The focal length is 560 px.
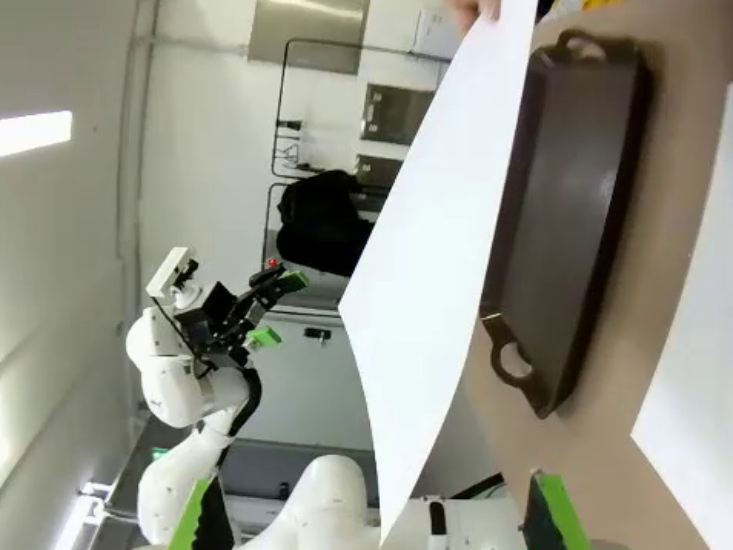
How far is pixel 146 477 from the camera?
0.871 meters

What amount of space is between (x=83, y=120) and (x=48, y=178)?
21.76 inches

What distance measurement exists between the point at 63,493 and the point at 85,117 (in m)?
2.511

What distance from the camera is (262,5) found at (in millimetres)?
3809

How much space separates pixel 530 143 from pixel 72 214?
10.809ft

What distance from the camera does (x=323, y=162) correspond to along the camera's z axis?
13.816 feet

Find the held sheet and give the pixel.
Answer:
(447, 231)

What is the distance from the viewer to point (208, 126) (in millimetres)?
4111

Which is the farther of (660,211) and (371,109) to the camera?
(371,109)

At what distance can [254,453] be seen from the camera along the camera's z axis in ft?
16.331

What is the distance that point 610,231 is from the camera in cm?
47.0

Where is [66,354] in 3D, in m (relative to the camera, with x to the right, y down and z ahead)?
(-1.973, 0.485, 3.253)

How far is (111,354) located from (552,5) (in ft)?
12.943

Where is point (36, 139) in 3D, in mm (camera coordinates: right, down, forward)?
(-1783, -771, 2579)

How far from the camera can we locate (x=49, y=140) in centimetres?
273.0

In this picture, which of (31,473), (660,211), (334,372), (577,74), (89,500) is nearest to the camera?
(660,211)

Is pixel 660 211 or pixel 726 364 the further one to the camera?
pixel 660 211

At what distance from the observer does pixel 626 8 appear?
0.480m
